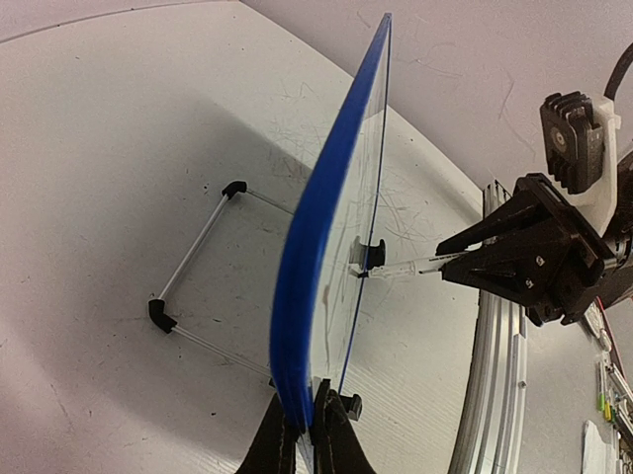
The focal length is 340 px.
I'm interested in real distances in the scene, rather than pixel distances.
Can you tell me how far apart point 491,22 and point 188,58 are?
552 millimetres

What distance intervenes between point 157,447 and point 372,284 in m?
0.248

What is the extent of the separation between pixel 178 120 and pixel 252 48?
271 millimetres

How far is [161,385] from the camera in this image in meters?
0.191

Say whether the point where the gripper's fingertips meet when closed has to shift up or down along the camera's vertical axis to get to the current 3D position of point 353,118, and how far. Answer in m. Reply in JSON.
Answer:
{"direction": "up", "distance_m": 0.078}

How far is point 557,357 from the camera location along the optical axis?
17.86 inches

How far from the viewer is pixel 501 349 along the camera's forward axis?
1.218 feet

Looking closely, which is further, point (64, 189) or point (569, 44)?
point (569, 44)

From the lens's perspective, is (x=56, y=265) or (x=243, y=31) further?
(x=243, y=31)

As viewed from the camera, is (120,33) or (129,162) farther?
(120,33)

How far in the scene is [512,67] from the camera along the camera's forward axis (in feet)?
1.720

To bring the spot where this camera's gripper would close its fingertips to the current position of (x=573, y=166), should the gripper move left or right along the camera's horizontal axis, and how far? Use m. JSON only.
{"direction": "right", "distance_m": 0.143}

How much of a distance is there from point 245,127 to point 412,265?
27.0 cm

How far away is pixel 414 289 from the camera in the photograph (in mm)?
365

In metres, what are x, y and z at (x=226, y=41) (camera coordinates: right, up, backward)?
(-0.135, 0.315, -0.491)

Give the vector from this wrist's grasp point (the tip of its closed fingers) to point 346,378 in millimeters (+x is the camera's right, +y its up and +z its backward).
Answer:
(32, -72, -168)

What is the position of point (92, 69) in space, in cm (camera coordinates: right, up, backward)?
(-25.6, 19.2, -31.3)

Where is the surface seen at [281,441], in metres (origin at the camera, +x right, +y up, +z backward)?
(-0.006, -0.048, -0.066)

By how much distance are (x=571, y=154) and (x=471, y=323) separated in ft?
0.992

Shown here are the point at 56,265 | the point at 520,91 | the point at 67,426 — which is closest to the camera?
the point at 67,426

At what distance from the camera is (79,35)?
0.334 metres

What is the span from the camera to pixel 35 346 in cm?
15.8

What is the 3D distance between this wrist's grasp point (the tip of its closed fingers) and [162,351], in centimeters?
15.2

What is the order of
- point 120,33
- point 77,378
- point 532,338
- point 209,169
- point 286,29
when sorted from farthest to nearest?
point 286,29
point 532,338
point 120,33
point 209,169
point 77,378

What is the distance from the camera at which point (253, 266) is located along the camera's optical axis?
11.08 inches

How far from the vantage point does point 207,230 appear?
278 millimetres

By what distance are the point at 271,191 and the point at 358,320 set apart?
0.155 m
